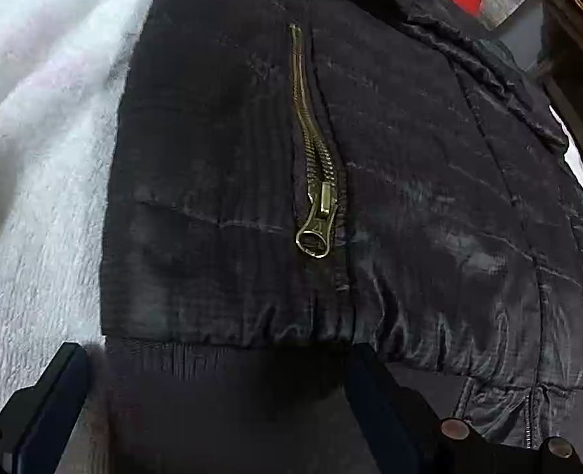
- viewer distance to the black quilted jacket at (344,159) (millimetres): 156
- the point at (257,385) depth value (millimetres): 107
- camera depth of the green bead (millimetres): Green bead not visible
- brass pocket zipper pixel: (314,180)
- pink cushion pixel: Not visible
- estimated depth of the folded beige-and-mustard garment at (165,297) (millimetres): No folded beige-and-mustard garment visible
